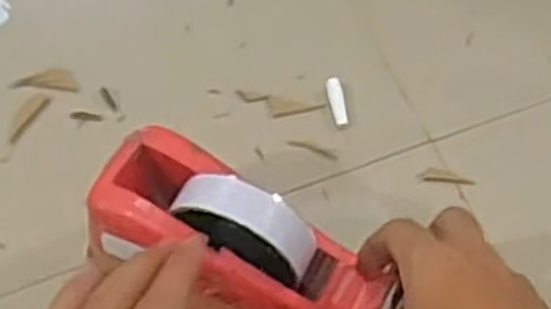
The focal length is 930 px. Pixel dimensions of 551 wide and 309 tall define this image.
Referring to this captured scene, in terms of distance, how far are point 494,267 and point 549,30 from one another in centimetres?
33.2

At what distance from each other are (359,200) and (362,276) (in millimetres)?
110

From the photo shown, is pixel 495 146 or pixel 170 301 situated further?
pixel 495 146

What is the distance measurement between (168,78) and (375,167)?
0.544 ft

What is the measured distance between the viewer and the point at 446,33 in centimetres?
69.8

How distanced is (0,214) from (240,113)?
0.571ft

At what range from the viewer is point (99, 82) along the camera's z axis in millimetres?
679

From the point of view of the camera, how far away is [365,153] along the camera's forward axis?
0.64m

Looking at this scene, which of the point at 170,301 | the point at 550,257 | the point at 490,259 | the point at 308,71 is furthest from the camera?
the point at 308,71

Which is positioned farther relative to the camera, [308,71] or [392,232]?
[308,71]

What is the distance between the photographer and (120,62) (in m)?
0.69

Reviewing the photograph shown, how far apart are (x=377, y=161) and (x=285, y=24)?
5.48 inches

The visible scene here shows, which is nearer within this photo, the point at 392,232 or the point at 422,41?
the point at 392,232

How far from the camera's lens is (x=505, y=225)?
0.61 m

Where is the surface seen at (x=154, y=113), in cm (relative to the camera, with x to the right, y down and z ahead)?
(-8.5, -2.9, 66.2)

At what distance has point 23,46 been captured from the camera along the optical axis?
69.7cm

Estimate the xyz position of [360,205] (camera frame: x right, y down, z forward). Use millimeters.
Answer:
(57, 34, 615)

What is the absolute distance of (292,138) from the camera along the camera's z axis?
2.119 ft

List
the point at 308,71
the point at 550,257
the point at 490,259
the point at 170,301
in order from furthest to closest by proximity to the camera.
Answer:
1. the point at 308,71
2. the point at 550,257
3. the point at 490,259
4. the point at 170,301

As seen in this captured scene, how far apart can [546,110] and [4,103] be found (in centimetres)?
38.6

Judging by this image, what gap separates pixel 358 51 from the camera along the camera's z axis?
686 millimetres

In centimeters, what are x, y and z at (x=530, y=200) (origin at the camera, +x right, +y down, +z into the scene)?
(17.3, 3.1, 61.8)

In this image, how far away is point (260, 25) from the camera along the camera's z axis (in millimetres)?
703
